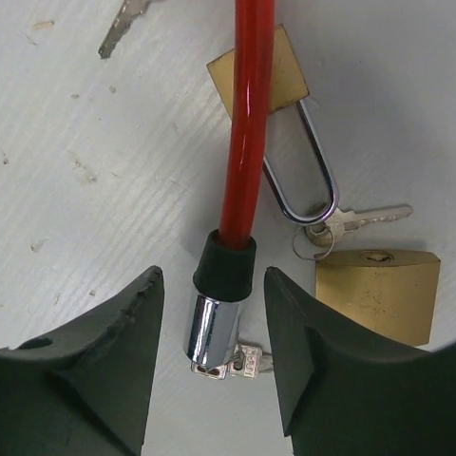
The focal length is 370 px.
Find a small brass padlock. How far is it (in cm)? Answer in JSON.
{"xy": [382, 289], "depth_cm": 14.5}
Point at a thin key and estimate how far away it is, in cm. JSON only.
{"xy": [107, 47], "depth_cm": 14.5}
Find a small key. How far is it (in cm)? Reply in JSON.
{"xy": [342, 222], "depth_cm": 15.3}
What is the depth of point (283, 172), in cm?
15.1
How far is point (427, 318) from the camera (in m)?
0.149
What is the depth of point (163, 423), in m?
0.209
